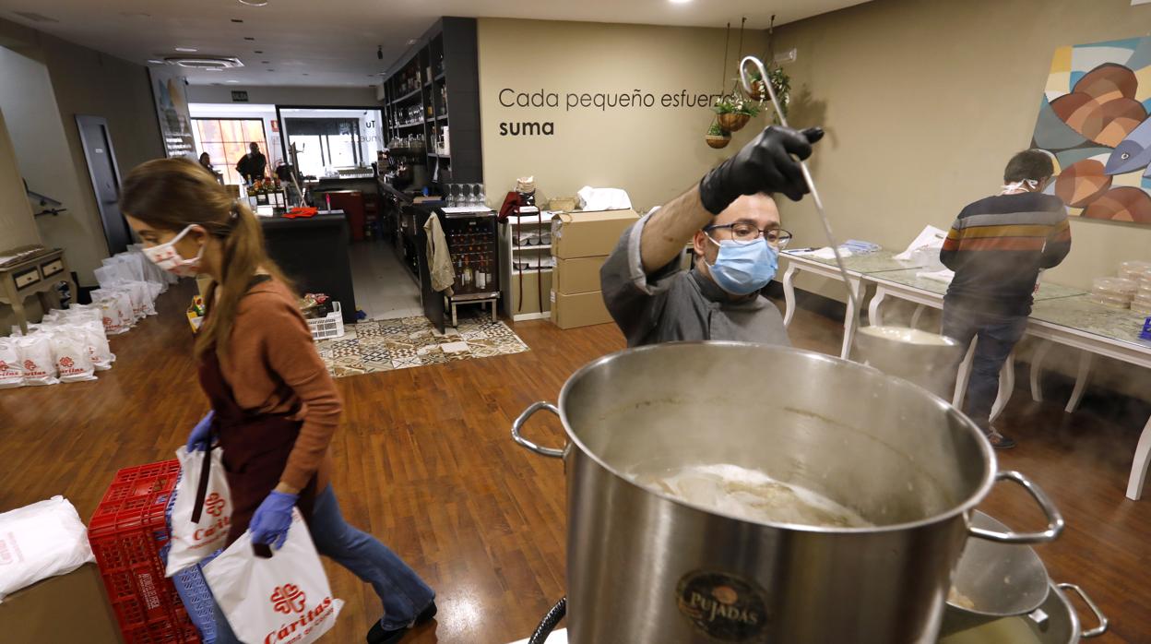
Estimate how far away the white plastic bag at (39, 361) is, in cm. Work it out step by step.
Edges: (32, 332), (41, 384)
Real size ≈ 35.4 cm
Apparent size = √((41 − 32)² + (384 − 332)²) = 53 px
Focal length ≈ 540 px
Distance from the camera = focal length × real size / apparent size = 540 × 35.4 / 53 = 360.7 cm
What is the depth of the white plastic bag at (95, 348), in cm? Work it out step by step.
Edges: (86, 320), (107, 370)
Real size ≈ 38.6 cm
Apparent size = √((107 − 86)² + (370 − 320)²) = 54 px
Distance from the camera = focal length × real size / apparent size = 540 × 38.6 / 54 = 386.0 cm
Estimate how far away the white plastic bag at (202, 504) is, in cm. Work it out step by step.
Edges: (185, 447), (174, 575)
Real size ≈ 31.7 cm
Apparent size = √((185 − 174)² + (575 − 447)²) = 128 px
Distance from the camera = focal length × real size / apparent size = 540 × 31.7 / 128 = 133.7 cm
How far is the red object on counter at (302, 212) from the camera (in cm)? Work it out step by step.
Edges: (283, 214), (318, 212)
Real size ≈ 28.8 cm
Apparent size = √((318 − 283)² + (214 − 212)²) = 35 px
Distance from the camera = focal length × real size / apparent size = 540 × 28.8 / 35 = 444.3 cm
